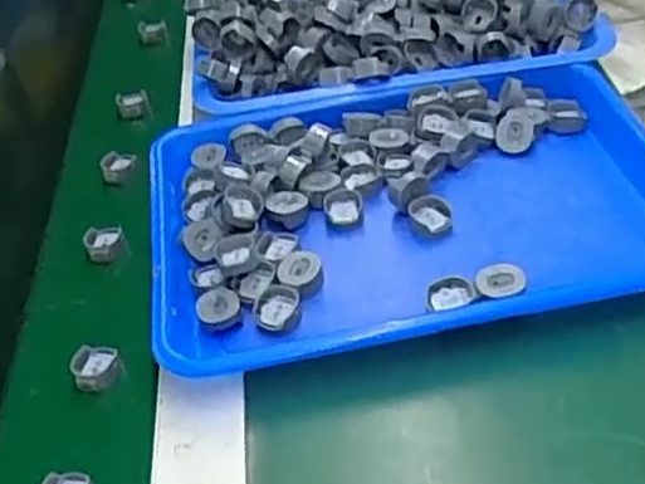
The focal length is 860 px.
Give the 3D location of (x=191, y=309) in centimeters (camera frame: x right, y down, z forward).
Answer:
(-7.6, 4.0, 50.3)

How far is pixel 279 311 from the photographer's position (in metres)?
0.499

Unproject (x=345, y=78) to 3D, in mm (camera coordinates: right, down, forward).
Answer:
(17, -123, 648)

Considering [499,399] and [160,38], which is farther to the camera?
[160,38]

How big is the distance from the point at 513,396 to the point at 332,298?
0.122m

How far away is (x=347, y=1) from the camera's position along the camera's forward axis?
67.7 centimetres

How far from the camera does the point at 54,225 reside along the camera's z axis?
604 mm

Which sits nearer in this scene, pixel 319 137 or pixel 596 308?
pixel 596 308

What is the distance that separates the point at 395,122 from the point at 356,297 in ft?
0.548

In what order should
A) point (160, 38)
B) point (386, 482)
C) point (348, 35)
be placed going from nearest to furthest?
point (386, 482) → point (348, 35) → point (160, 38)

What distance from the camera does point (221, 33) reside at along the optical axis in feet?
2.223

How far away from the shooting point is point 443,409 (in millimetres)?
447

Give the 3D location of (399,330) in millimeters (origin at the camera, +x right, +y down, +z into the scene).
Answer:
(41, 47, 458)

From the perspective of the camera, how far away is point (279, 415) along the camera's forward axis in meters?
0.464

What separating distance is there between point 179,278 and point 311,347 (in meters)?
0.105

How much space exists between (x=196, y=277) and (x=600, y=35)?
0.366 metres

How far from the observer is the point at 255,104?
0.643 meters

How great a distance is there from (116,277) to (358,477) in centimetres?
24.5

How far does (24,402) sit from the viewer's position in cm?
51.0

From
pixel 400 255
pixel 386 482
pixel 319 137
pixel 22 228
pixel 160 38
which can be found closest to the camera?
pixel 386 482

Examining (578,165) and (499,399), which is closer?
(499,399)

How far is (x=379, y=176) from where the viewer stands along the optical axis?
58.4 centimetres

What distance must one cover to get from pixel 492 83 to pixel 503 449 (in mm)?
308
